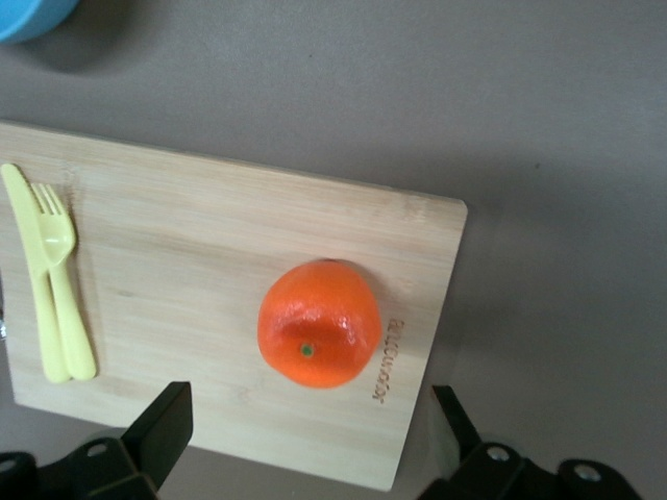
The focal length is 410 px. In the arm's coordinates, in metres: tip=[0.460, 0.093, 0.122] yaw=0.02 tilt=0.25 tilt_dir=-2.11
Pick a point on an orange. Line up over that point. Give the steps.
Orange: at (318, 324)
Going straight down, the gripper lands at: (333, 333)
Error right in the picture ≈ -0.009 m
Error up in the picture ≈ 0.005 m
Picture right, in the arm's axes = (cos(yaw), sin(yaw)) = (cos(0.02), sin(0.02)) = (1.000, 0.020)
Picture up, in the arm's axes = (-sin(yaw), cos(yaw)) = (-0.020, 1.000)
Move = error right × picture right + error up × picture up = -0.009 × (1.000, 0.020) + 0.005 × (-0.020, 1.000) = (-0.009, 0.005) m
New position = tip + move = (0.460, 0.093) + (-0.009, 0.005) = (0.451, 0.098) m
Distance to move = √((-0.009)² + 0.005²) = 0.010 m
Lined up before the move (within 0.02 m)? 0.010 < 0.02, so yes
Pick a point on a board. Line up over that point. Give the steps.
Board: at (207, 251)
Going straight down, the gripper lands at: (333, 333)
Error right in the picture ≈ -0.093 m
Error up in the picture ≈ 0.030 m
Picture right, in the arm's axes = (cos(yaw), sin(yaw)) = (cos(0.02), sin(0.02)) = (1.000, 0.020)
Picture up, in the arm's axes = (-sin(yaw), cos(yaw)) = (-0.020, 1.000)
Move = error right × picture right + error up × picture up = -0.093 × (1.000, 0.020) + 0.030 × (-0.020, 1.000) = (-0.094, 0.028) m
New position = tip + move = (0.460, 0.093) + (-0.094, 0.028) = (0.366, 0.121) m
Distance to move = √((-0.094)² + 0.028²) = 0.098 m
Lined up before the move (within 0.02 m)? 0.098 ≥ 0.02, so no
